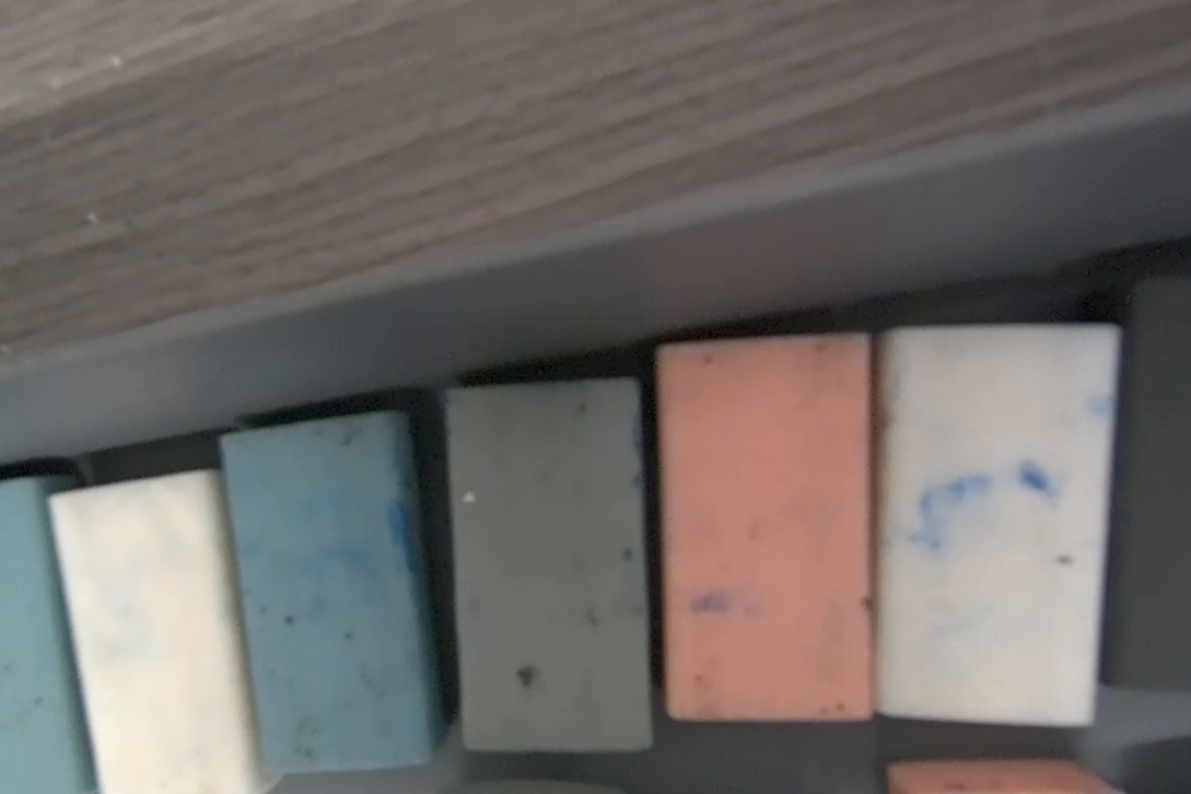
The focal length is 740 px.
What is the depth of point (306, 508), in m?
0.097
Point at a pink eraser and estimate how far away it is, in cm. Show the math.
Pixel: (760, 404)
Endpoints: (762, 339), (768, 720)
Span in the image = sqrt((768 - 762)^2 + (720 - 339)^2) = 381 px
Real span ≈ 4.4 cm
Depth = focal length * real span / span in the image = 740 * 4.4 / 381 = 8.5 cm
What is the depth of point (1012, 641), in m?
0.087
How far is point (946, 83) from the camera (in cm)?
9.3
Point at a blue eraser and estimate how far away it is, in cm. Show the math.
Pixel: (323, 500)
Endpoints: (313, 421), (355, 769)
Span in the image = sqrt((355 - 313)^2 + (769 - 421)^2) = 351 px
Real span ≈ 4.4 cm
Depth = focal length * real span / span in the image = 740 * 4.4 / 351 = 9.3 cm
